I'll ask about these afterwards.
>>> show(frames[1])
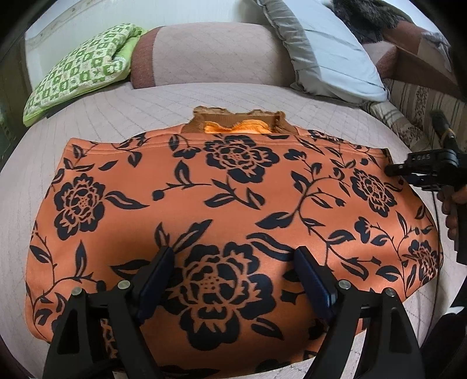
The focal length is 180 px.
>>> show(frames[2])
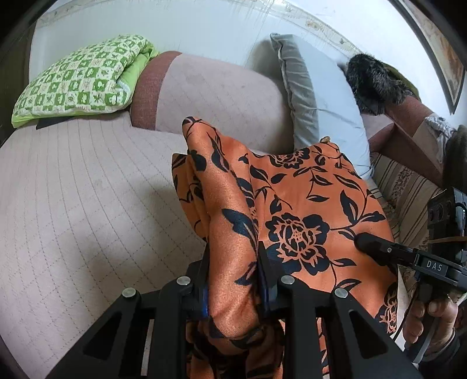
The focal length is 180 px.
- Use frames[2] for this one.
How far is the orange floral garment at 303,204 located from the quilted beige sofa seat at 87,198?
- 34.6 cm
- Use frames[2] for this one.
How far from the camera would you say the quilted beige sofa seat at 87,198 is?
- 25.0 cm
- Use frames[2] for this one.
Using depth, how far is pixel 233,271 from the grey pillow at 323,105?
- 57.4 cm
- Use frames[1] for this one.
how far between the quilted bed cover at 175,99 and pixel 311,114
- 29.9 cm
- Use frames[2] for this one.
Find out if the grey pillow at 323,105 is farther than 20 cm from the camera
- yep
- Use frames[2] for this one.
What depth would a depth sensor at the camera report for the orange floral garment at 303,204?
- 18.9 cm
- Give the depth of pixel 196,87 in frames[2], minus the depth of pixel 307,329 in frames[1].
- 38.1 cm
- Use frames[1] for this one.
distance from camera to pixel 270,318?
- 9.0 cm
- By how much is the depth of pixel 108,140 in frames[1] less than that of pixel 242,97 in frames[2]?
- 26.6 cm
